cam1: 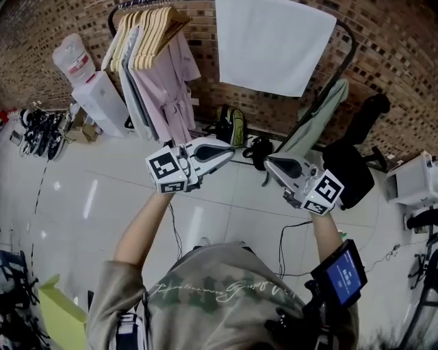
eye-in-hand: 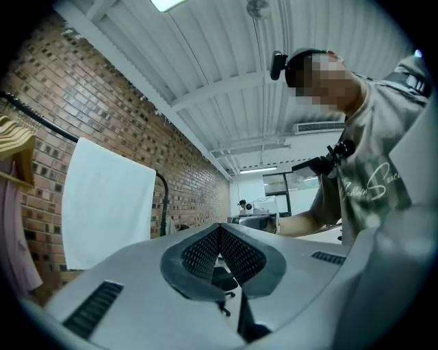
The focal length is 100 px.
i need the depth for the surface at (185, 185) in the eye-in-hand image Approximately 1.47 metres.
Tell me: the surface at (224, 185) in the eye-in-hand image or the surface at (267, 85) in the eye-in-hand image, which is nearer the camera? the surface at (267, 85) in the eye-in-hand image
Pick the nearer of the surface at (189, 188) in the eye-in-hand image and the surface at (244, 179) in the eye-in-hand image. Closer: the surface at (189, 188) in the eye-in-hand image
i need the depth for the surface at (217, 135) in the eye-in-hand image I'd estimate 2.32 metres.
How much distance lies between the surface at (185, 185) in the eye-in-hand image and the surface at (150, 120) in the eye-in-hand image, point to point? The distance is about 0.98 metres.
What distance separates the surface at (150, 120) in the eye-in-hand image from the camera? The depth is 0.95 metres.
